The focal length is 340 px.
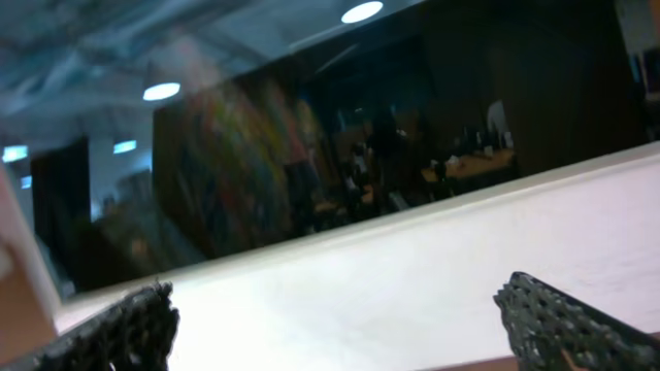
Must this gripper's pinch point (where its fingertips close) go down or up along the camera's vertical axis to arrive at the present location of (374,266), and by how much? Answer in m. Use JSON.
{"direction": "down", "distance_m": 0.158}

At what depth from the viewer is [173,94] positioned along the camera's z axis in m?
0.886

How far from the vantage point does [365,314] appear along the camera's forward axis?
31.66 inches

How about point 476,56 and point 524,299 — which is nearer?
point 524,299

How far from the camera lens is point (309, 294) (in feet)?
2.691

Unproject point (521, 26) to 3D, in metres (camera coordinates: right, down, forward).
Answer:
(0.422, -0.342, 0.718)

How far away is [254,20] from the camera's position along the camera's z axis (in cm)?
81.7

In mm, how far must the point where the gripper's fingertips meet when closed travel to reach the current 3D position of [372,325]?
782

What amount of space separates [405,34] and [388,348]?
74.6 centimetres

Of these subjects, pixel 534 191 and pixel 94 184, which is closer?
pixel 534 191

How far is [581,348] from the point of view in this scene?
0.204ft

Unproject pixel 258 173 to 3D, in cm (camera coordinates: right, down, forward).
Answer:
(-17.8, -2.7, 87.5)

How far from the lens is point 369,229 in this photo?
0.781 metres

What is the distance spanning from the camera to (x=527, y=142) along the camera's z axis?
0.742m

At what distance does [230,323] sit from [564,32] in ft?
3.403

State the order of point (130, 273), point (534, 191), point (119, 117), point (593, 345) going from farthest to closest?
point (130, 273) > point (119, 117) > point (534, 191) > point (593, 345)

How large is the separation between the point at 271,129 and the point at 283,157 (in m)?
0.076

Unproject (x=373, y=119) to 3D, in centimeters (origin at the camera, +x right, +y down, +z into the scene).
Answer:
(11.3, -15.5, 80.1)

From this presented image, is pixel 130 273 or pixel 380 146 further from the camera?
pixel 130 273

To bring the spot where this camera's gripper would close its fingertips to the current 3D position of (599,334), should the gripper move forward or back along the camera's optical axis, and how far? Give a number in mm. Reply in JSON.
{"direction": "back", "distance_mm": 34}

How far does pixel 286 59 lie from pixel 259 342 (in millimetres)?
726

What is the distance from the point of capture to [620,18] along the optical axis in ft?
2.244

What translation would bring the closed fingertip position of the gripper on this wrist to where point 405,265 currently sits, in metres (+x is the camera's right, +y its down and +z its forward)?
(0.182, 0.153, 0.673)

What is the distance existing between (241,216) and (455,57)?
0.656m

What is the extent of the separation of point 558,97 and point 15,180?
4.871 feet

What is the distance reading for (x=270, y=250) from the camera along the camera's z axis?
0.851 meters

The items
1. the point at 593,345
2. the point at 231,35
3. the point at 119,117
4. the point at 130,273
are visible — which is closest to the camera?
the point at 593,345
